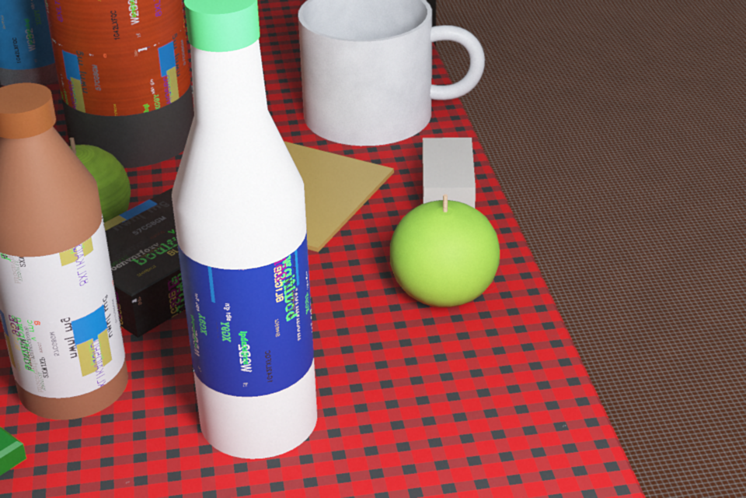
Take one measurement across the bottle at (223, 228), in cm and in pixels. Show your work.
Physical size ≈ 5.9 cm
Edges: (176, 232), (306, 223)
Size in pixels = sqrt((306 - 176)^2 + (232 - 223)^2) = 130 px
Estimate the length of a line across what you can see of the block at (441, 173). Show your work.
Physical size ≈ 3.1 cm
Edges: (423, 173), (473, 173)
Size in pixels = 473 - 423 = 50 px
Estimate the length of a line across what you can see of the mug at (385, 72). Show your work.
Physical size ≈ 12.4 cm
Edges: (301, 72), (482, 72)
Size in pixels = 482 - 301 = 181 px
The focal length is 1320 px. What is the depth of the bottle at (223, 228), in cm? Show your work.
Distance = focal length * physical size / size in pixels = 1320 * 5.9 / 130 = 59.9 cm
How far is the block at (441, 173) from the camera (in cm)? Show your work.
Distance = focal length * physical size / size in pixels = 1320 * 3.1 / 50 = 81.8 cm
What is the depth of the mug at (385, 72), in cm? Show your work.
Distance = focal length * physical size / size in pixels = 1320 * 12.4 / 181 = 90.4 cm
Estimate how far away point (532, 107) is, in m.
2.728
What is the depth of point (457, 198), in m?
0.800
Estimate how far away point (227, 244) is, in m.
0.581
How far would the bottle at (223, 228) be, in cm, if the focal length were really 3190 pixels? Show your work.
Distance = focal length * physical size / size in pixels = 3190 * 5.9 / 130 = 144.8 cm
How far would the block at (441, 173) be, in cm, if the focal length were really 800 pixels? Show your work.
Distance = focal length * physical size / size in pixels = 800 * 3.1 / 50 = 49.6 cm
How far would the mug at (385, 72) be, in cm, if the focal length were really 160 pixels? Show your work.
Distance = focal length * physical size / size in pixels = 160 * 12.4 / 181 = 11.0 cm
